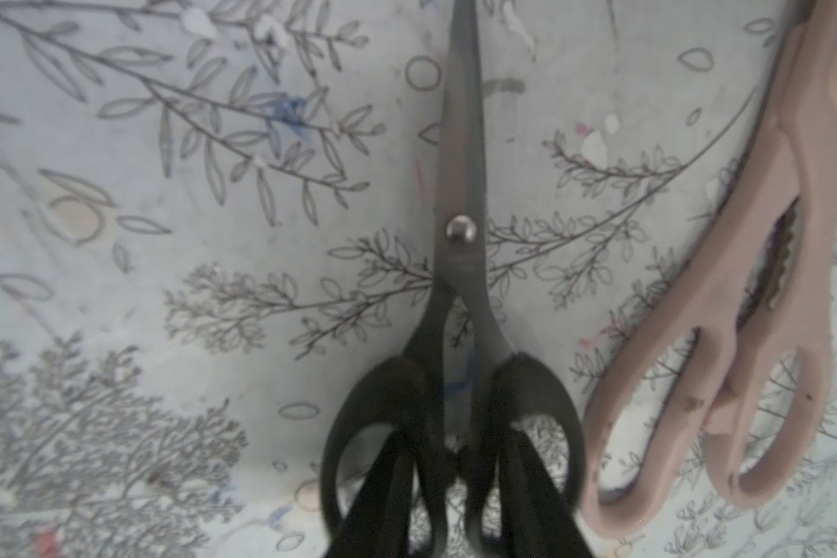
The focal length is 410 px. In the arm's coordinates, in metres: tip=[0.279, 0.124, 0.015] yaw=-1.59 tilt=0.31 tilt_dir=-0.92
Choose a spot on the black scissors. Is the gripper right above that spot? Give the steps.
Black scissors: pixel (398, 399)
Where the gripper would land: (457, 453)
Gap right in the image ≈ -0.014 m
Gap up in the image ≈ 0.018 m
Image right, in the arm's axes = (cos(yaw), sin(yaw)) = (cos(-1.59), sin(-1.59)) = (-0.019, -1.000)
Image up, in the arm's axes = (-sin(yaw), cos(yaw)) = (1.000, -0.019)
Move = gap right × image right + gap up × image up = -0.014 × (-0.019, -1.000) + 0.018 × (1.000, -0.019) = (0.018, 0.014) m
Goal = tip + move = (0.279, 0.124) + (0.018, 0.014) = (0.297, 0.138) m
Distance to move = √(0.018² + 0.014²) = 0.023 m
Lined up (within 0.02 m)? 0.023 ≥ 0.02, so no
